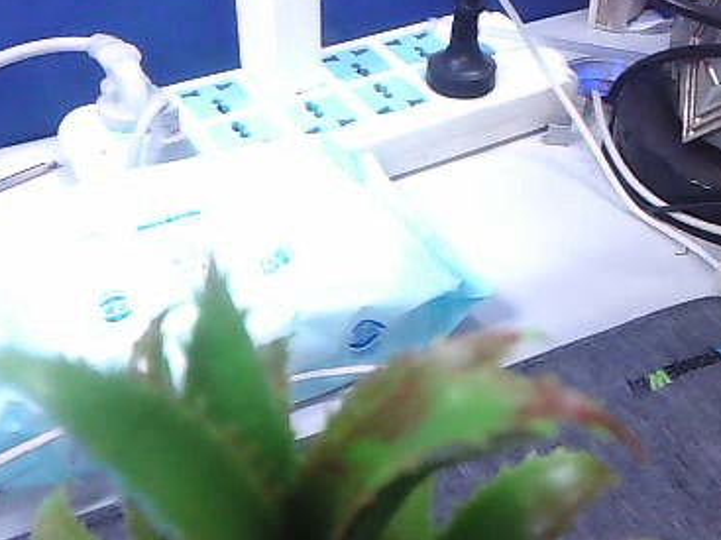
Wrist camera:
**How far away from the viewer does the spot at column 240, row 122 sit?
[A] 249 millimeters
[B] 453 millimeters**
[B]

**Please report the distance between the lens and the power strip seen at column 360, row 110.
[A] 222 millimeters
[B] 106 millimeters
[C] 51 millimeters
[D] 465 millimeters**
[D]

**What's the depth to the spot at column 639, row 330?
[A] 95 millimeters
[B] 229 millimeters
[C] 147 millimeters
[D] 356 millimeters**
[D]

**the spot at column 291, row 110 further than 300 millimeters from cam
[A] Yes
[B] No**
[A]

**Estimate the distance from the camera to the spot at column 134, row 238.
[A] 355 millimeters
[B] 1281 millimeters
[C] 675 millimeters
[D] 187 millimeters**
[A]

